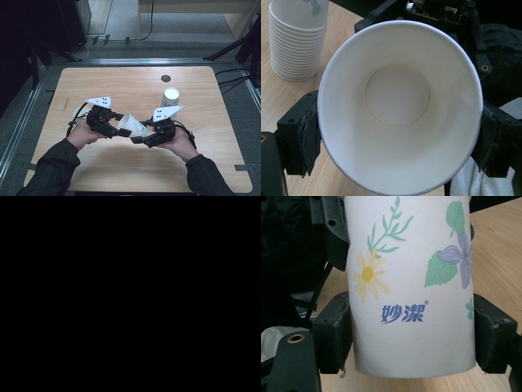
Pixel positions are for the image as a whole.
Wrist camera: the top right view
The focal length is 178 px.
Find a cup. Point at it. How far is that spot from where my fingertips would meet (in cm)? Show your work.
Where the fingertips would meet: at (386, 101), depth ≈ 11.2 cm
Cup: at (397, 110), depth ≈ 13.3 cm
Ahead = object depth - fingertip depth = 13.3 - 11.2 = 2.1 cm
Right of the fingertips ≈ 1.1 cm
Down from the fingertips ≈ 0.7 cm
Total distance = √(ahead² + right² + down²) = √(2.1² + 1.1² + 0.7²) = 2.5 cm
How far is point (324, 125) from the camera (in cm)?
8.2
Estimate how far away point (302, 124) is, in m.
0.07
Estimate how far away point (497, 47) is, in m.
0.24
